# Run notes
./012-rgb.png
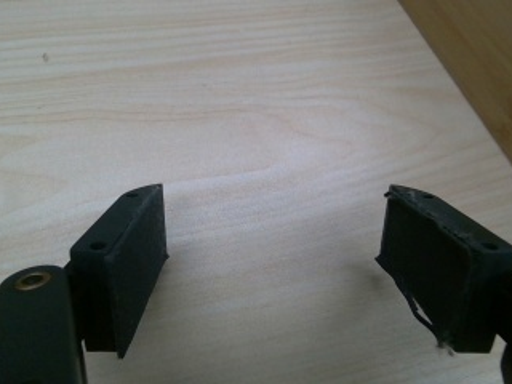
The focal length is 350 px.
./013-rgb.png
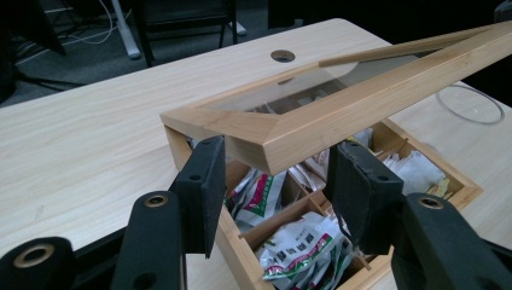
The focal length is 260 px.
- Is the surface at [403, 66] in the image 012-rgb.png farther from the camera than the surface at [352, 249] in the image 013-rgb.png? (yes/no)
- No
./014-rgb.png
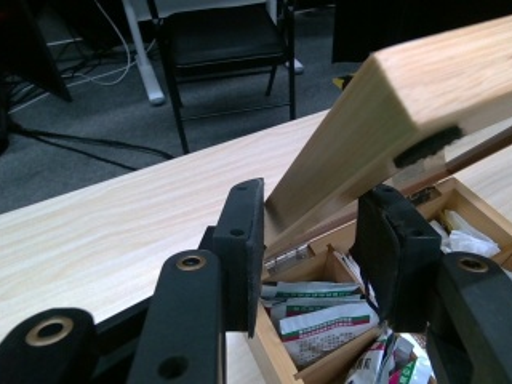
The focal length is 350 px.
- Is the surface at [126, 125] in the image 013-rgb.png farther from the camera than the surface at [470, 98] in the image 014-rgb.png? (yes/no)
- Yes
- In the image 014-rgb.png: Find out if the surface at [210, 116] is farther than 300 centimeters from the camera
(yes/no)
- No
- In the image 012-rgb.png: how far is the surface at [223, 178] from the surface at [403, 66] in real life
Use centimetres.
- 9.9 centimeters
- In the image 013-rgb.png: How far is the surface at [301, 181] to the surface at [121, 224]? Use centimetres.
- 19.9 centimeters
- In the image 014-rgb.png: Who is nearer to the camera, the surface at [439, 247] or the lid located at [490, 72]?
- The lid located at [490, 72]
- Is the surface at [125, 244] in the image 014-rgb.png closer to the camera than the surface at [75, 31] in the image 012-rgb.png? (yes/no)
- No
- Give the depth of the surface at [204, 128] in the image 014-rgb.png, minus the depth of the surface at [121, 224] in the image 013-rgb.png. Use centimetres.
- 126.8 centimeters
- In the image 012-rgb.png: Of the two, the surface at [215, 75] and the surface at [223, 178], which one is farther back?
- The surface at [215, 75]
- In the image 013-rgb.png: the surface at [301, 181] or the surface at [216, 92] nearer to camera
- The surface at [301, 181]
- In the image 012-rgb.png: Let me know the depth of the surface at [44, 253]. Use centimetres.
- 10.4 centimeters
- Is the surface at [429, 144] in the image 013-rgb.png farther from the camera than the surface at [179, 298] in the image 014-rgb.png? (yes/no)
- Yes
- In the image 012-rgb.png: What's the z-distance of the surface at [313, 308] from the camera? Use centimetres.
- 10.1 centimeters
